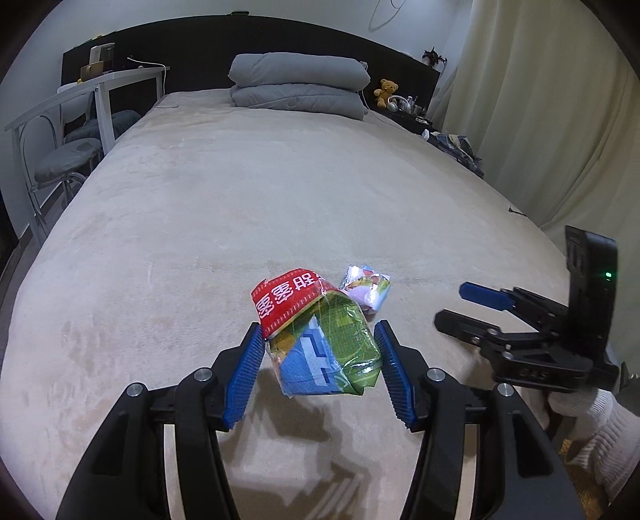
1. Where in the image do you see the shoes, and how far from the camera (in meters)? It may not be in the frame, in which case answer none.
none
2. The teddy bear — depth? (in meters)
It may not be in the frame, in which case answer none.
About 1.570 m.
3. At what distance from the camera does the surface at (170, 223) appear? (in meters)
About 0.273 m.
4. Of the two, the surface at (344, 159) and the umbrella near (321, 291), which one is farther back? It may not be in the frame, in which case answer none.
none
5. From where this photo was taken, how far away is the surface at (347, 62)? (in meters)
About 0.923 m.
